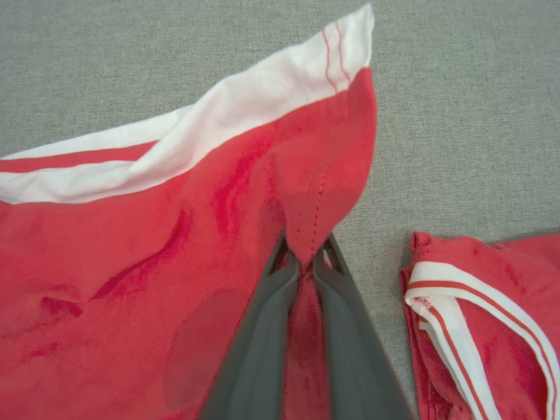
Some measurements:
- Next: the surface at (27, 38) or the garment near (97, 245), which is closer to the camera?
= garment near (97, 245)
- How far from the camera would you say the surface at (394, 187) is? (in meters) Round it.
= 0.18
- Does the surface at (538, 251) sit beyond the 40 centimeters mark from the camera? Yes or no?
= No.
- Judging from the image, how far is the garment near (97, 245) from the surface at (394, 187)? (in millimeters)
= 172
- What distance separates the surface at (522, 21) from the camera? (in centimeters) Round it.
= 20
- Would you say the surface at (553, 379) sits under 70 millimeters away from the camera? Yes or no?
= No.
